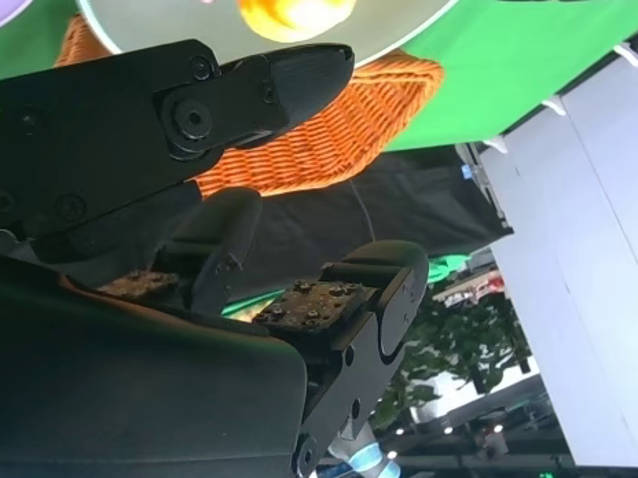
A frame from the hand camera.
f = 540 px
At what distance from the camera does the point at [630, 397] appear, in centimetres? Don't use digits.
=> two hundred twenty-two centimetres
the point at [286, 206] or the point at [523, 220] nearer to camera
=> the point at [286, 206]
Need depth of the point at [149, 125] from the camera. Measure in centimetres. Don't use digits.
=> eleven centimetres
Would you say the point at [580, 117] sits under 120 centimetres away from the camera?
=> no
When you look at this picture and think about how far things are from the camera, which would you say is nearer, the point at [604, 188] or the point at [435, 359]?
=> the point at [604, 188]
Determine the distance from the point at [630, 397] to the point at [149, 125]. Measure in centimetres. Don't use digits.
=> two hundred fifty-nine centimetres
Give the 3D distance separating the point at [604, 188] and the point at [286, 206]. Measure in centimetres. Don't use digits.
=> one hundred sixty-seven centimetres
